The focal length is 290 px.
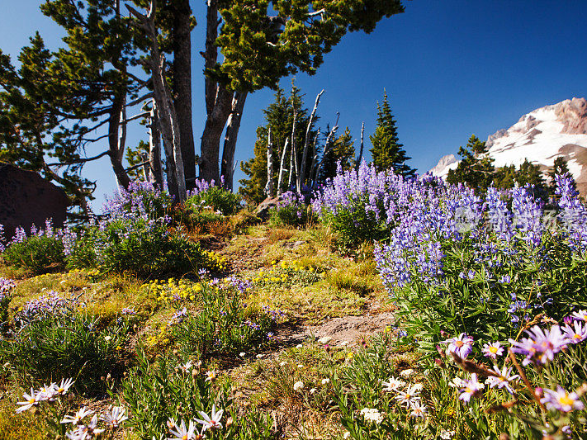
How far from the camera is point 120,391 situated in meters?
2.46

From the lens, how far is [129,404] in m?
2.07

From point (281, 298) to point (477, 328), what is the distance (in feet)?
8.87

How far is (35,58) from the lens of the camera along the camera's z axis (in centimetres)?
1216

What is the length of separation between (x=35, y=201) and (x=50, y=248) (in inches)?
162

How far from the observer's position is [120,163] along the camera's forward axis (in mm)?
14344

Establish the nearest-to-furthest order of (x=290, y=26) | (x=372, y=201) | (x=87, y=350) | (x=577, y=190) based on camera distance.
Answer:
(x=577, y=190) → (x=87, y=350) → (x=372, y=201) → (x=290, y=26)

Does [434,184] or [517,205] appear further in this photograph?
[434,184]

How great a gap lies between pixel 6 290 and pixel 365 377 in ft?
16.0

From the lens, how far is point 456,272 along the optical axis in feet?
7.53

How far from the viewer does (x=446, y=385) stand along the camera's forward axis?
1727mm

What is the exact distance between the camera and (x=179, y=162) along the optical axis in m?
10.1

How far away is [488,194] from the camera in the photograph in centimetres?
231

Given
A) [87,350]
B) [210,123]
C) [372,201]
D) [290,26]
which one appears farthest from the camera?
[210,123]

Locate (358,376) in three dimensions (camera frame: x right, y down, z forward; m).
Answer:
(0.47, 1.13, 2.05)

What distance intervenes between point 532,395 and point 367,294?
3366 millimetres

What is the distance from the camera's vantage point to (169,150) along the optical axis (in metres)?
10.6

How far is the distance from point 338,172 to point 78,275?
5.86 m

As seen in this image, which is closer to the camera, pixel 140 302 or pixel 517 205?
pixel 517 205

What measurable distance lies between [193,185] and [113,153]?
456 cm

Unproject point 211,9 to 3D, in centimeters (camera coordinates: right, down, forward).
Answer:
(-354, -920, 1285)

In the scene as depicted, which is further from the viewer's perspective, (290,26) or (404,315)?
(290,26)

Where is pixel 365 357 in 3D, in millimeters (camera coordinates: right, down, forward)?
(573, 1091, 2259)
